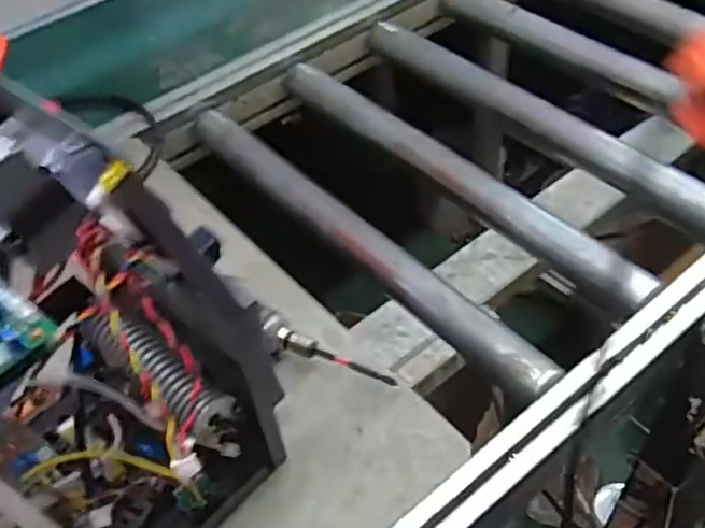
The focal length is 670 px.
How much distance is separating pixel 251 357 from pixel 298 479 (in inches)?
5.42

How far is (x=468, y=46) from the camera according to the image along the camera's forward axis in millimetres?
1305

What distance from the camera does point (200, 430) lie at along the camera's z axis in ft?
1.492

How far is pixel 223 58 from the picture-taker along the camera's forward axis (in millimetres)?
999

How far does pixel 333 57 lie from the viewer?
102.8 cm

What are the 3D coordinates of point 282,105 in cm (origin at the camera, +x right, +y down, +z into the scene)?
(-9.4, -21.3, 98.9)

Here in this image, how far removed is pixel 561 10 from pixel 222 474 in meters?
1.048

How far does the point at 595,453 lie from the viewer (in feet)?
3.740

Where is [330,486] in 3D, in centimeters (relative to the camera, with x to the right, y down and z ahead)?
(-1.7, 18.0, 51.7)

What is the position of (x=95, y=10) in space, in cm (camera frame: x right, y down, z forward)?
(-40.7, -39.5, 118.0)

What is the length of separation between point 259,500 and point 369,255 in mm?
312

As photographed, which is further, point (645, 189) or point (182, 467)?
point (645, 189)

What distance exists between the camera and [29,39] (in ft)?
3.377

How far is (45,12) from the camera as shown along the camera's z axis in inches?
42.71

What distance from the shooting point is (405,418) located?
0.553 meters

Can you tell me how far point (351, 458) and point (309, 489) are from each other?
4.3 cm

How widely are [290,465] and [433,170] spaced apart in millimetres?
429

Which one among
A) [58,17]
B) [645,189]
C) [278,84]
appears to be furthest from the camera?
[58,17]

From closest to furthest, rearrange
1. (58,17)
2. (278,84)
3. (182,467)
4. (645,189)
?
(182,467)
(645,189)
(278,84)
(58,17)

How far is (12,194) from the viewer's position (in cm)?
40.8

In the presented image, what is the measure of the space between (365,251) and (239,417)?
27.8 centimetres

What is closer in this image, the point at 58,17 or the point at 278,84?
the point at 278,84
